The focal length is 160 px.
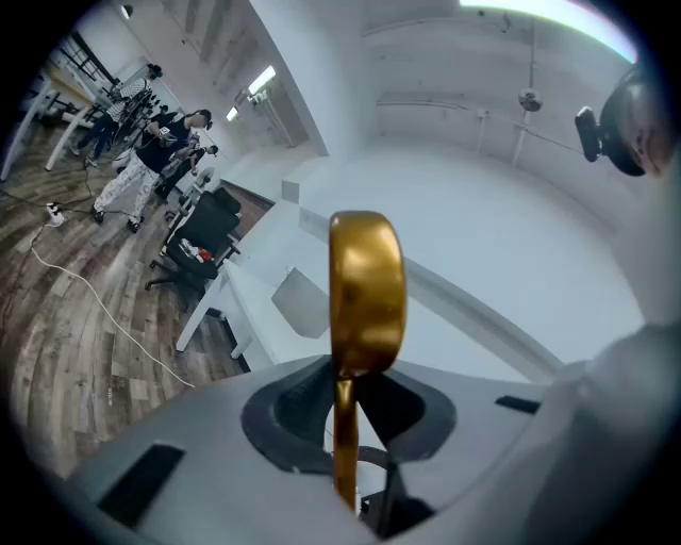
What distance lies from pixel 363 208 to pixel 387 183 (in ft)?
1.213

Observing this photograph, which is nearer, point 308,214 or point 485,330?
point 485,330

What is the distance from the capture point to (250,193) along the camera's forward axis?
8.811 feet

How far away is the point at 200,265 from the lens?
3.828 ft

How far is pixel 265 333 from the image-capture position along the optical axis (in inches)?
20.71

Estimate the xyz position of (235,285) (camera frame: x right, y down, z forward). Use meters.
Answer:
(-0.508, 0.065, 0.686)

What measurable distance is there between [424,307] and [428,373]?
0.992 metres

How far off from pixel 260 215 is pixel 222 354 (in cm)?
201.0

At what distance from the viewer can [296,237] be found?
5.449ft

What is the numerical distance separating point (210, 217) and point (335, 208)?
53.21 inches

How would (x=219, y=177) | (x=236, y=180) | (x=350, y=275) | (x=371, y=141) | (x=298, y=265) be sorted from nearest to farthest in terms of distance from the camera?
(x=350, y=275) → (x=298, y=265) → (x=371, y=141) → (x=236, y=180) → (x=219, y=177)

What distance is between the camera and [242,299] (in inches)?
24.51

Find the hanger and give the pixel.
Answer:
[364, 291]

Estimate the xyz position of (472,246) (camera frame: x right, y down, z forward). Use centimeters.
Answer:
(81.1, -16.1, 82.6)

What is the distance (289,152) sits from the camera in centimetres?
291.6

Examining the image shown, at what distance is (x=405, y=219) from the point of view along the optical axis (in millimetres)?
1085

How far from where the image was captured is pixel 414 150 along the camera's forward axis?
4.789ft

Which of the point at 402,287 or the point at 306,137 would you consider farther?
the point at 306,137
